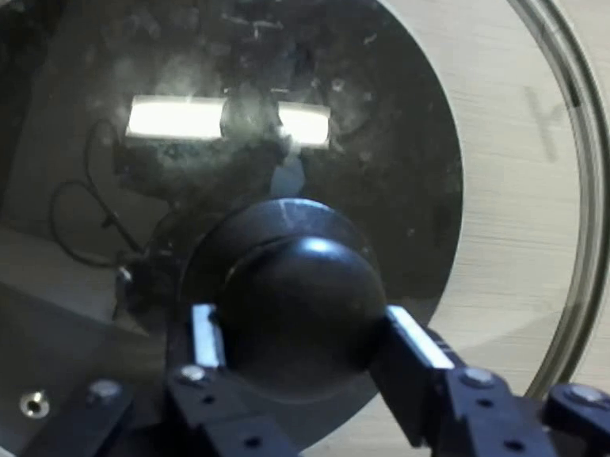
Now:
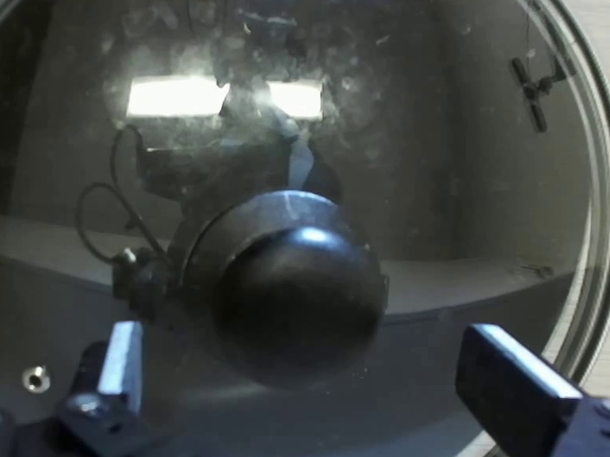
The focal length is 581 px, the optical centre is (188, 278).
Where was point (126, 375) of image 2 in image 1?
moved
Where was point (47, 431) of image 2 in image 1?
on the gripper
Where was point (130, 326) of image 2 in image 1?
moved
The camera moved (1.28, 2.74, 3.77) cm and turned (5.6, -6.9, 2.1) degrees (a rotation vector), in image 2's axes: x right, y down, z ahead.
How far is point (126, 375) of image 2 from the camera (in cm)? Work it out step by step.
Match in image 1: it moved, so can't triangulate
Estimated depth ≈ 12.8 cm
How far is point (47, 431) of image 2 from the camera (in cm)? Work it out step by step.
Match in image 1: it moves with the camera, so can't triangulate
Estimated depth ≈ 11.4 cm
